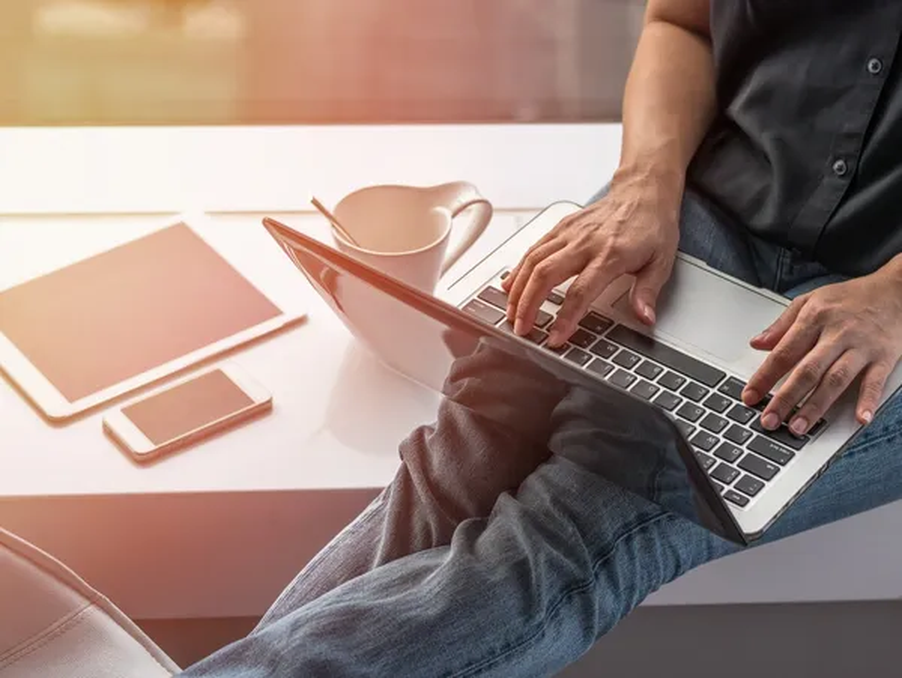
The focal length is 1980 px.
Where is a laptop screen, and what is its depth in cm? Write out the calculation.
Location: (514, 403)
Edges: (271, 232), (740, 538)
Size in pixels = √((740 - 271)² + (538 - 232)²) = 560 px
Physical size ≈ 35.1 cm
Distance from the camera = focal length × physical size / size in pixels = 1980 × 35.1 / 560 = 124.1 cm
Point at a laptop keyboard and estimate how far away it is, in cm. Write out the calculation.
Location: (671, 393)
Edges: (490, 284), (788, 465)
Size in pixels = √((788 - 490)² + (465 - 284)²) = 349 px
Physical size ≈ 22.8 cm
Distance from the camera = focal length × physical size / size in pixels = 1980 × 22.8 / 349 = 129.4 cm
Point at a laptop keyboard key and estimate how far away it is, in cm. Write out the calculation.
Location: (666, 355)
Edges: (611, 331), (720, 379)
Size in pixels = √((720 - 611)² + (379 - 331)²) = 119 px
Physical size ≈ 8.0 cm
Distance from the camera = focal length × physical size / size in pixels = 1980 × 8.0 / 119 = 133.1 cm
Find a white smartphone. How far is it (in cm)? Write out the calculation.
Location: (187, 412)
Edges: (110, 436), (262, 387)
Size in pixels = √((262 - 110)² + (436 - 387)²) = 160 px
Physical size ≈ 11.8 cm
Distance from the camera = focal length × physical size / size in pixels = 1980 × 11.8 / 160 = 146.0 cm
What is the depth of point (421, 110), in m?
1.813
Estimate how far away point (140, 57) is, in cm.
178.7
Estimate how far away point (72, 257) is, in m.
1.614
